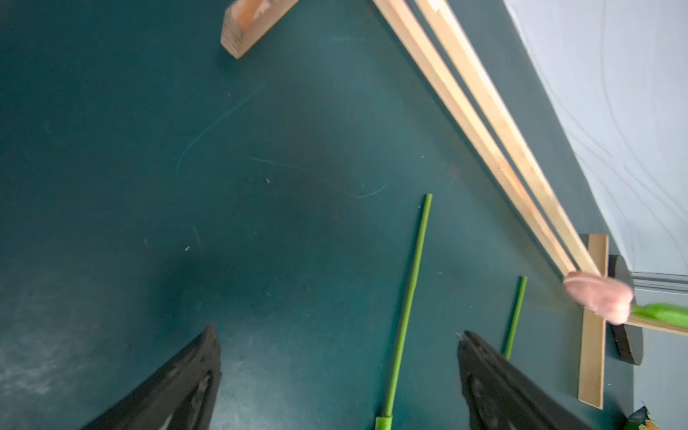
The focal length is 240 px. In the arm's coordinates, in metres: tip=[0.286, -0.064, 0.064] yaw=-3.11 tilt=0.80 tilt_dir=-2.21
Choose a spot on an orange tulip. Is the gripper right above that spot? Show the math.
Orange tulip: at (411, 291)
Spot straight below the gripper: (288, 311)
Gap right in the image ≈ 0.103 m
Gap up in the image ≈ 0.001 m
Image right, in the arm's axes = (cos(yaw), sin(yaw)) = (cos(-3.11), sin(-3.11)) = (-1.000, -0.032)
Image up, in the arm's axes = (-sin(yaw), cos(yaw)) = (0.032, -1.000)
Move = gap right * image right + gap up * image up = 0.103 * (-1.000, -0.032) + 0.001 * (0.032, -1.000) = (-0.103, -0.004) m
New position = tip + move = (0.286, -0.064) + (-0.103, -0.004) = (0.183, -0.068) m
Length of the move = sqrt((-0.103)^2 + (-0.004)^2) = 0.103 m
Lined up (within 0.02 m)? 0.103 >= 0.02, so no
